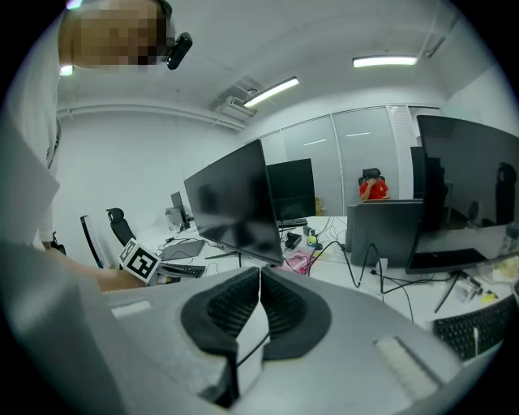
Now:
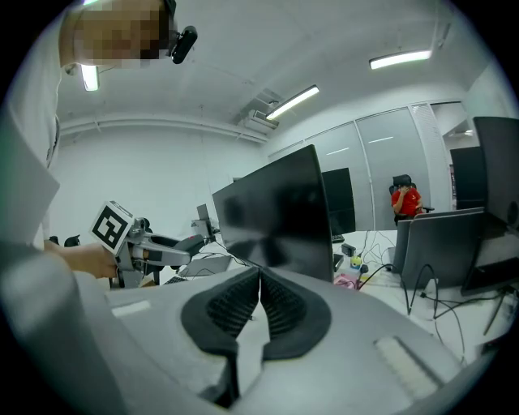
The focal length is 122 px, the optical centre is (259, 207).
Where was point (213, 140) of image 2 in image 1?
[188, 126]
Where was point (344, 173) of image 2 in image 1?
[306, 163]
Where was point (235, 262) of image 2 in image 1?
[208, 245]
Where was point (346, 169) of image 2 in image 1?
[309, 160]
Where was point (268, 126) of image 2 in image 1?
[246, 114]
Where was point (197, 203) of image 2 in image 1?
[170, 191]
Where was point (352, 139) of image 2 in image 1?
[327, 132]
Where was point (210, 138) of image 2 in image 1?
[185, 123]
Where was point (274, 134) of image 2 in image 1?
[251, 121]
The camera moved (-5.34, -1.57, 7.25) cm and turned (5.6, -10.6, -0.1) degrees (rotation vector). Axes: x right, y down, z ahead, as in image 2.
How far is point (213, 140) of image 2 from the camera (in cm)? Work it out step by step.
Same point in image 1: (188, 126)
Lens distortion: too large to triangulate
Depth by eye ≈ 270.3 cm
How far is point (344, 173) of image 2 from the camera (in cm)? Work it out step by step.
Same point in image 1: (306, 163)
Lens distortion: too large to triangulate
Depth by eye ≈ 58.5 cm
